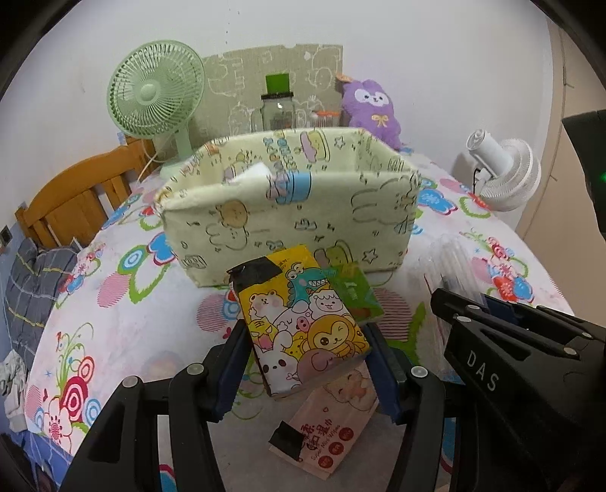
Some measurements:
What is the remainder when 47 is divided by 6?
The remainder is 5.
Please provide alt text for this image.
A black gripper with a colourful cartoon pack above a floral tablecloth, with a fabric storage box behind it.
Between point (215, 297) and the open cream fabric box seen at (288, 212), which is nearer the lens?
The open cream fabric box seen at (288, 212)
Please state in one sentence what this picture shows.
The picture shows a black gripper at a yellow pack printed with cartoon animals, in front of a cream patterned fabric box on a table with a floral tablecloth.
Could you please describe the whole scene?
A table covered with a white floral cloth holds a cream patterned fabric box, a purple plush toy, a jar with a dark lid and two fans, one green and one white. In the foreground, a black gripper marked "DAS" is positioned around a yellow pack decorated with cartoon animals, with a pink pack lying below it. A wooden chair stands to the left of the table.
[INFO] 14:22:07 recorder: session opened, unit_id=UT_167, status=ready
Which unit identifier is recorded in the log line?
The recorded unit identifier is UT_167.
